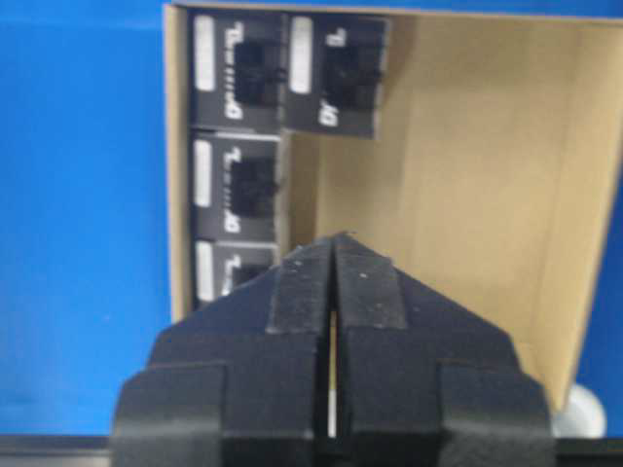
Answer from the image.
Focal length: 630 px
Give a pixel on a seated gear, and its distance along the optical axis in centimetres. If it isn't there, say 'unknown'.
unknown
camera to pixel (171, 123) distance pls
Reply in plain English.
Looks like 31.2cm.
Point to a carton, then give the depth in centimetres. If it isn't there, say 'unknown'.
(467, 175), 38.0cm
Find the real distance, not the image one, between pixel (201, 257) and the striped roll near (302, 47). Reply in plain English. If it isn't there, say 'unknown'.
unknown
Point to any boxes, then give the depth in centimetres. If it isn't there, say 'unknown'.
(235, 186), 33.8cm
